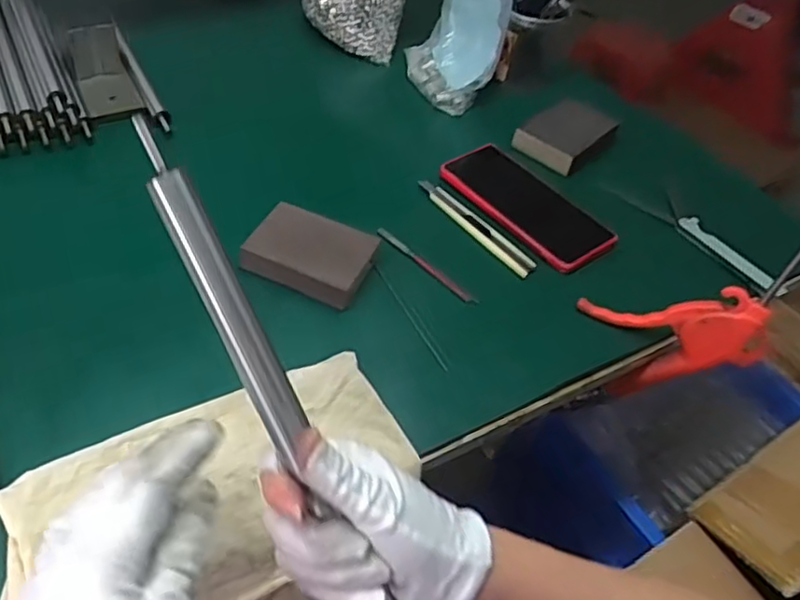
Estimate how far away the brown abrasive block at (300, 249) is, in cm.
54.7
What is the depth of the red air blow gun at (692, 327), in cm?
53.5
